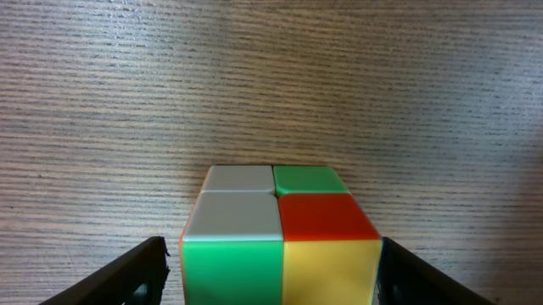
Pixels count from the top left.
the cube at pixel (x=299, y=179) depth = 0.098 metres
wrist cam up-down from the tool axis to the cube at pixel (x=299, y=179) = Up by 0.021 metres
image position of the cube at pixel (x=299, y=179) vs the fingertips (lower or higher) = Higher
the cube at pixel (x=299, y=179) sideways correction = Right by 0.010 metres
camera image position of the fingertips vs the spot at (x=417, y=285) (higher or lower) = Higher
